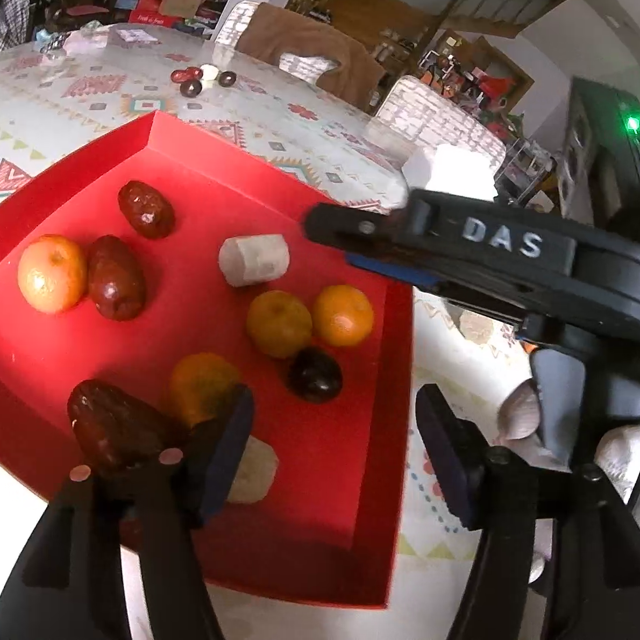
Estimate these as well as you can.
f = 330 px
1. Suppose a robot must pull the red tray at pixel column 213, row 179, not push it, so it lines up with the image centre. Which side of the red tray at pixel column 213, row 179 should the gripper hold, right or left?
right
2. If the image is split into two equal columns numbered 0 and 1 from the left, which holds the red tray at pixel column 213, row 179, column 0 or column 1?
column 0
